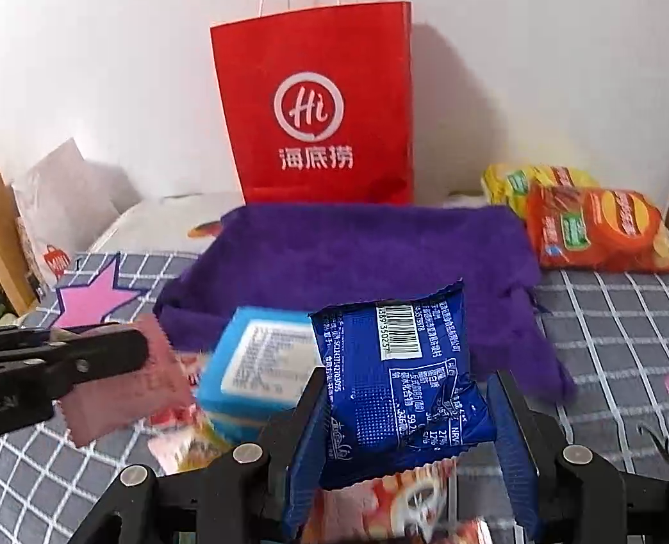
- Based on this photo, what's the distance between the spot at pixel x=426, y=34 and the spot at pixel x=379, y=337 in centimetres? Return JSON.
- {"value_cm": 49.0}
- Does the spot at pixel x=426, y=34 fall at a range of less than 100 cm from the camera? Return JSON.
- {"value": true}
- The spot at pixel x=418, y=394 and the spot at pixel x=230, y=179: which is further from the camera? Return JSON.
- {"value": "spot at pixel x=230, y=179"}
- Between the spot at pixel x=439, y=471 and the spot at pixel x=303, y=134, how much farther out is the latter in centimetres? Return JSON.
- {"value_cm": 26.3}
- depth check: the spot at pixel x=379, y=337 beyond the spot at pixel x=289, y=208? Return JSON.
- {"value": false}
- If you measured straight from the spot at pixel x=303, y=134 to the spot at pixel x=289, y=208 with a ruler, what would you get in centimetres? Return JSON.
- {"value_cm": 9.2}
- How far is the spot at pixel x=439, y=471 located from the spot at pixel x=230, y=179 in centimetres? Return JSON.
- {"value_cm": 57.2}
